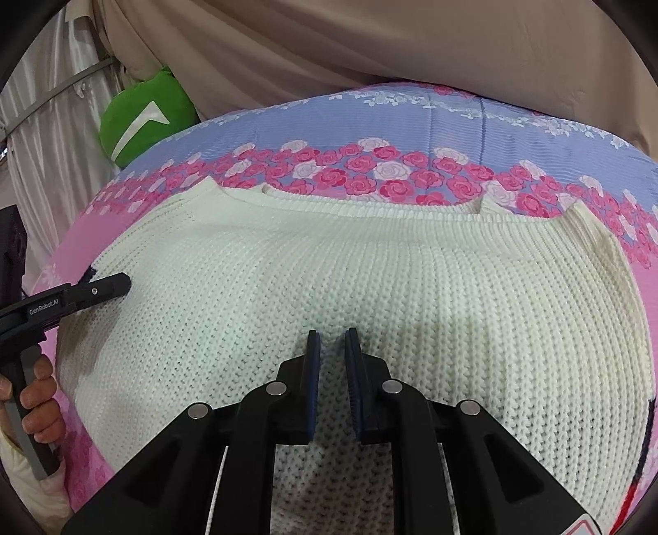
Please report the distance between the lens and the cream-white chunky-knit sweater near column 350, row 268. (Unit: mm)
132mm

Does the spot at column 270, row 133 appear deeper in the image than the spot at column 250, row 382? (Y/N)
Y

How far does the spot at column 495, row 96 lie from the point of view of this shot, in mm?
294mm

